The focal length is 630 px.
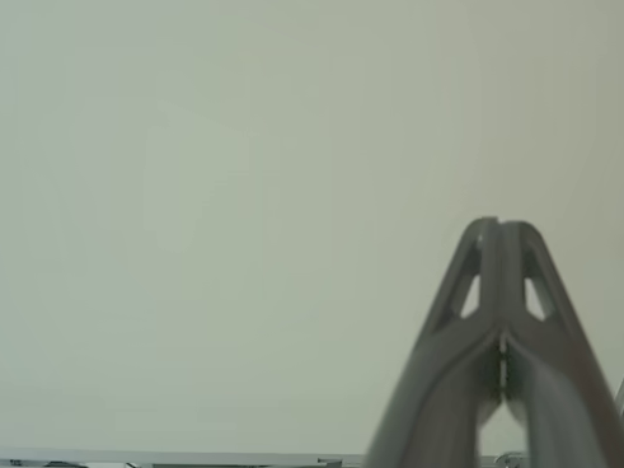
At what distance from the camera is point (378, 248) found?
761 millimetres

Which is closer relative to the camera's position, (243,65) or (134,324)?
(243,65)

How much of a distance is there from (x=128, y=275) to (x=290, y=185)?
22.3 cm

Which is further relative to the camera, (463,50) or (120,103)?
(120,103)

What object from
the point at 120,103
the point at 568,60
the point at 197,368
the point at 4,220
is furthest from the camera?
the point at 197,368

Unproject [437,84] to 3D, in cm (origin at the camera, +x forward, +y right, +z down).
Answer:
(64.5, 13.1, -15.8)

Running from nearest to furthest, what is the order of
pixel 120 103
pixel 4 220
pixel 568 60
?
1. pixel 568 60
2. pixel 120 103
3. pixel 4 220

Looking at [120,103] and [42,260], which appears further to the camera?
[42,260]

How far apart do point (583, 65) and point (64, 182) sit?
1.875 feet

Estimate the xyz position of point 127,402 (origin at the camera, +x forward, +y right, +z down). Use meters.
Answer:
(0.913, -0.230, 0.218)

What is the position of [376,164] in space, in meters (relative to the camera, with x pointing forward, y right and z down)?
(0.702, 0.072, -0.077)

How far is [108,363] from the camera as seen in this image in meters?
0.878

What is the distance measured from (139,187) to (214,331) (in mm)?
210

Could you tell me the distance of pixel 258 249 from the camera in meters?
0.776

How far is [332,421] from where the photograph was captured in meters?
0.918

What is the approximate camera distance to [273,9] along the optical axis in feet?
2.057

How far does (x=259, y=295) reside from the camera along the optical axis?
2.656ft

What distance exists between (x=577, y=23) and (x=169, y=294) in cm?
56.6

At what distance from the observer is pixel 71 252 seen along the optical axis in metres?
0.792

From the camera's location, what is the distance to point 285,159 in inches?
28.01

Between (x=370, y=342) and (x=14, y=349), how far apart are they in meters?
0.429

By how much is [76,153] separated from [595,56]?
0.558 m

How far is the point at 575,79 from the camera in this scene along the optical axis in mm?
621
